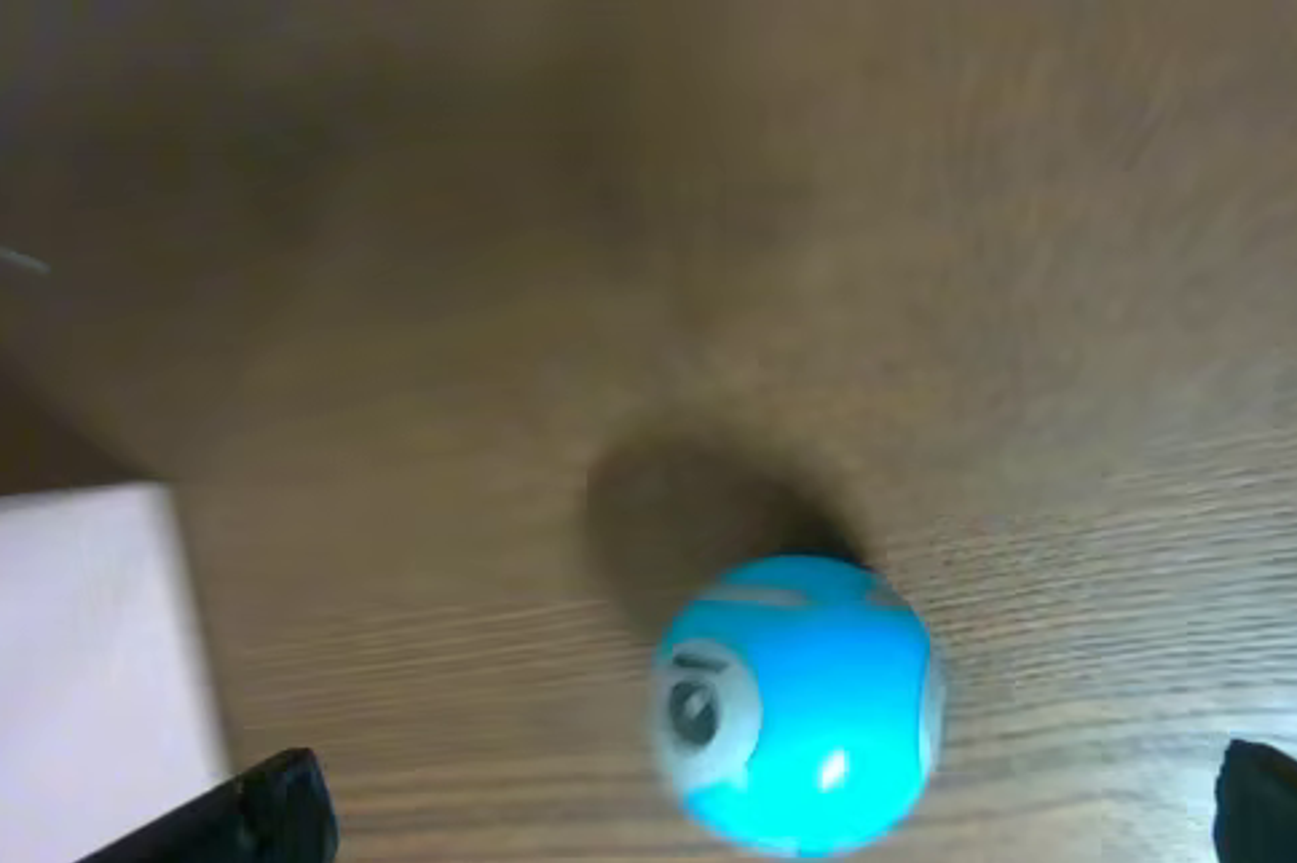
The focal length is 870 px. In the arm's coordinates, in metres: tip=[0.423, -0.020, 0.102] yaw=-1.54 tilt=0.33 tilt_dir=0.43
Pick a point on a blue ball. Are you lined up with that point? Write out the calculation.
Blue ball: at (797, 695)
Where the gripper would land: (797, 631)
Offset right in the image ≈ 0.001 m
Offset up in the image ≈ -0.010 m
Image right, in the arm's axes = (cos(yaw), sin(yaw)) = (cos(-1.54), sin(-1.54)) = (0.031, -1.000)
Image up, in the arm's axes = (-sin(yaw), cos(yaw)) = (1.000, 0.031)
Move = offset right × image right + offset up × image up = 0.001 × (0.031, -1.000) + (-0.010) × (1.000, 0.031) = (-0.010, -0.001) m
New position = tip + move = (0.423, -0.020) + (-0.010, -0.001) = (0.413, -0.021) m
Distance to move = √((-0.010)² + (-0.001)²) = 0.010 m
Lined up (within 0.02 m)? 0.010 < 0.02, so yes
